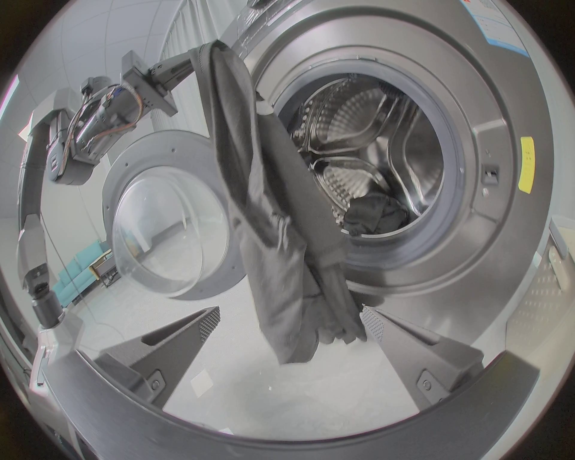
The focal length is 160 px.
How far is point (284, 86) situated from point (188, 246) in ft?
1.287

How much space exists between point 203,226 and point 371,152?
482mm

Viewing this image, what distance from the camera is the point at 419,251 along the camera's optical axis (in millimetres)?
177

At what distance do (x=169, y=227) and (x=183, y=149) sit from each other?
18.9 cm

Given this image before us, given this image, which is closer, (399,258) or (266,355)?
(399,258)

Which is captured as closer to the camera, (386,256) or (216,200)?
(386,256)

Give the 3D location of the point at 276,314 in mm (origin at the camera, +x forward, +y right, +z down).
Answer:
(142, -12, 83)

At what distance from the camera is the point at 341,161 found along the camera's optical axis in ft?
1.548

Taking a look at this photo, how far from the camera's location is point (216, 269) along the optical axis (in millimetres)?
361

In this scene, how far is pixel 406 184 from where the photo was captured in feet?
1.170

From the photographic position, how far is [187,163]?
277 millimetres

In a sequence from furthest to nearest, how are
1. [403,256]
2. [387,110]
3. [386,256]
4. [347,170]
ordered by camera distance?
[347,170] → [387,110] → [386,256] → [403,256]

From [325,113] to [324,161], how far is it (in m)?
0.168

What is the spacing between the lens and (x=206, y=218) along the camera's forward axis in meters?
0.322

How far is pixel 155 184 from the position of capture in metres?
0.273

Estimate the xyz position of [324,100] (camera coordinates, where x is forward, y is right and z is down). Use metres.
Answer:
(0.393, 0.112, -0.405)

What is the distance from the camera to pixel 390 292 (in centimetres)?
24.1

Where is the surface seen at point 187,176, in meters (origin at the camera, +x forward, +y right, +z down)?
(0.285, -0.214, -0.113)

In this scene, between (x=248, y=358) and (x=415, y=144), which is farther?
(x=248, y=358)

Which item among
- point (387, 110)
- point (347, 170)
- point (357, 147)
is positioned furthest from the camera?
point (347, 170)

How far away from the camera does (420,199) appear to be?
353 millimetres

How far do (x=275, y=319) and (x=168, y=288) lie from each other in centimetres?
37.2

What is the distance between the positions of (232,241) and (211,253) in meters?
0.062
